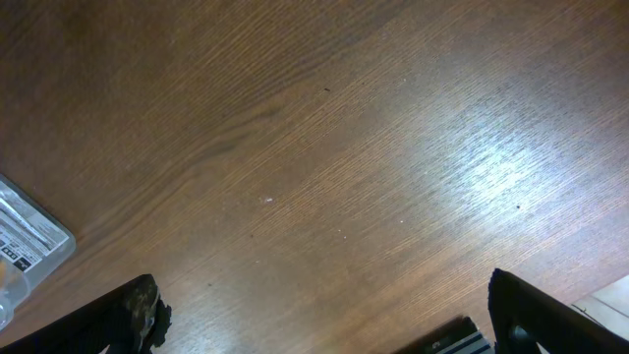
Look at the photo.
Distance from the claw tips to the container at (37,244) is estimated at 0.304 metres.
